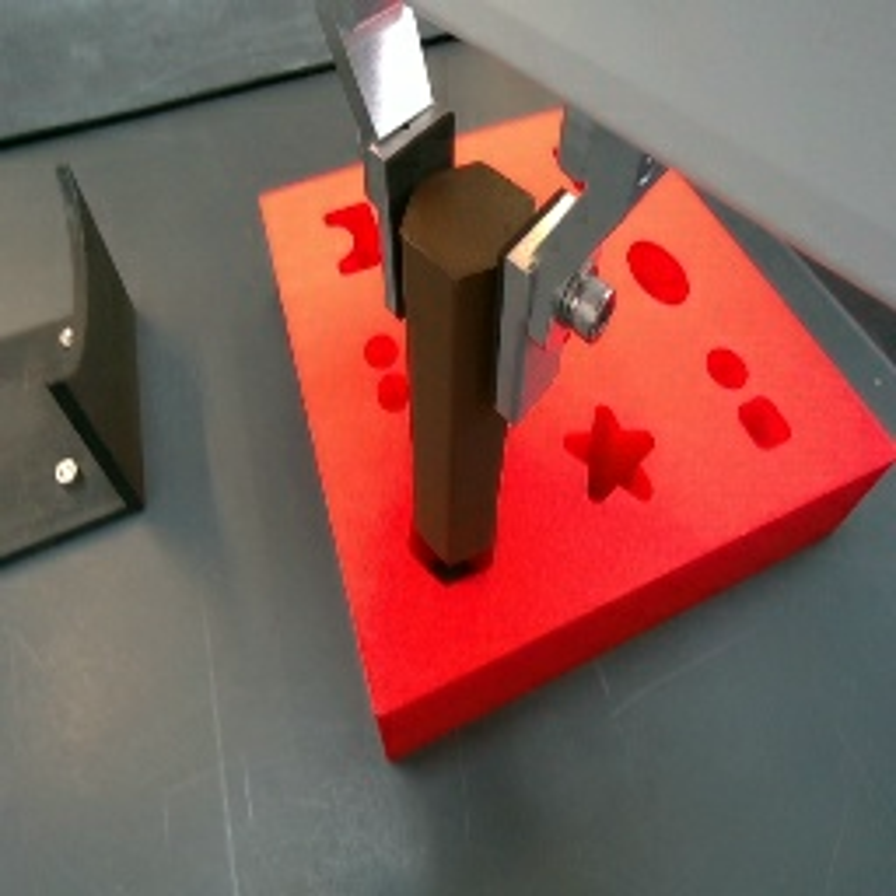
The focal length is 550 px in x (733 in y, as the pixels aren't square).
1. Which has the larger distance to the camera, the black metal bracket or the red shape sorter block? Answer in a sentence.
Looking at the black metal bracket and the red shape sorter block, the one further back is the black metal bracket.
